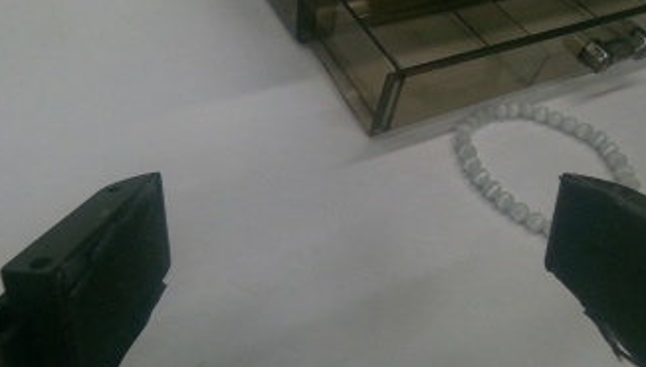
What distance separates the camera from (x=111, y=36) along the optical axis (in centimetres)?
19.0

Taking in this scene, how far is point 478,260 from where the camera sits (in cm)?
13.5

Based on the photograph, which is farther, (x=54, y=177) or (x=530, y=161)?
(x=530, y=161)

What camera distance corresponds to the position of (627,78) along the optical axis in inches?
7.89

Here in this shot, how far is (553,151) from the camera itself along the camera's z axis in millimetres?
168

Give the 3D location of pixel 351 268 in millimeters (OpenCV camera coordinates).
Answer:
(9, 26, 130)

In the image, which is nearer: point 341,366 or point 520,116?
point 341,366

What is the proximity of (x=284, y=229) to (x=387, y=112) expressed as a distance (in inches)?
2.23

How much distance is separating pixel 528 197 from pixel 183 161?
12.2cm

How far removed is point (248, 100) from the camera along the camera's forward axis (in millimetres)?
172

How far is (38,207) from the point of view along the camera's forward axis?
0.135 metres

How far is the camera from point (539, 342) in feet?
0.397

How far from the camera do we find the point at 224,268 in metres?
0.127

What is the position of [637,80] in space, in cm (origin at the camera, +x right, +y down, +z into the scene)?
(14.5, -4.8, 20.0)

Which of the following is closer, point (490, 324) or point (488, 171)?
point (490, 324)

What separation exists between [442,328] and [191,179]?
9.3cm

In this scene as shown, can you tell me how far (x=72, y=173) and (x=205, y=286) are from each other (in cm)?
6.4

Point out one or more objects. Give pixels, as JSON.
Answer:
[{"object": "bracelet", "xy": [528, 161]}, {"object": "open drawer", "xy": [486, 42]}]
